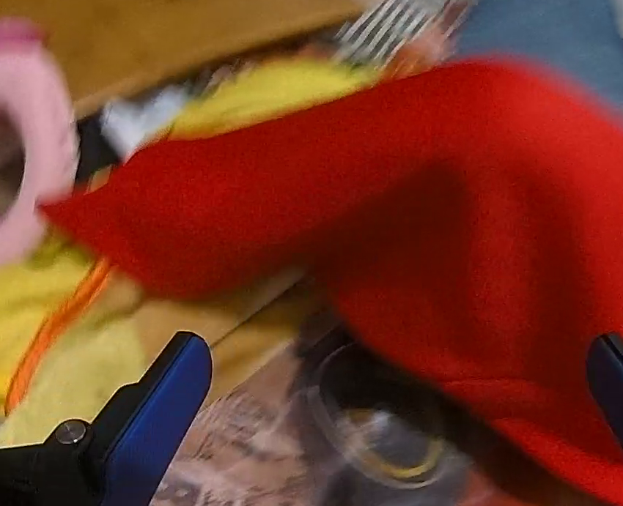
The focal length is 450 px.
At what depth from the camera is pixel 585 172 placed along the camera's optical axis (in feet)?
0.427

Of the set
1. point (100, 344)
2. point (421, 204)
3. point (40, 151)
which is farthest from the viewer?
point (40, 151)

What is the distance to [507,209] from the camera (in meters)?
0.142

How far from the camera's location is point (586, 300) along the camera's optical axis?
13.8 cm

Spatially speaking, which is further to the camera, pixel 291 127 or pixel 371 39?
pixel 371 39

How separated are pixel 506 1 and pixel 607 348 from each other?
15.9 centimetres

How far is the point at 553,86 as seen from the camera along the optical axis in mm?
131

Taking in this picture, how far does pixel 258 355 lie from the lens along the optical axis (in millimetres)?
241

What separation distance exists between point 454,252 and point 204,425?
16.1cm

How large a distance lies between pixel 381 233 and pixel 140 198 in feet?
0.424

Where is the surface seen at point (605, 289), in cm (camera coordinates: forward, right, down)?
(13.4, 10.3, 1.5)

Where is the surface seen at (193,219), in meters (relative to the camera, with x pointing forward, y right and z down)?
(0.199, -0.054, -0.014)

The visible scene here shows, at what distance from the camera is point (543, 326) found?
0.154 m

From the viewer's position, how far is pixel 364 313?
195 millimetres

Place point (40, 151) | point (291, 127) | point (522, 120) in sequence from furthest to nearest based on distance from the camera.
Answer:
point (40, 151) > point (291, 127) > point (522, 120)

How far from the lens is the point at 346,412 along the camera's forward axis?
24.6 cm

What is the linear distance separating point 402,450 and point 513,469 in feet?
0.231

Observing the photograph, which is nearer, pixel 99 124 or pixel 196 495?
pixel 196 495

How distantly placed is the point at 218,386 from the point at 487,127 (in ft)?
0.599

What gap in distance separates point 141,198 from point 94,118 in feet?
0.668

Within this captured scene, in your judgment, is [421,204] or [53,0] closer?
[421,204]

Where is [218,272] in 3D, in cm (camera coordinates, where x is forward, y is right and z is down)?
(21.0, -4.4, 0.9)

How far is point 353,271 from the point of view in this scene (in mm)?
193
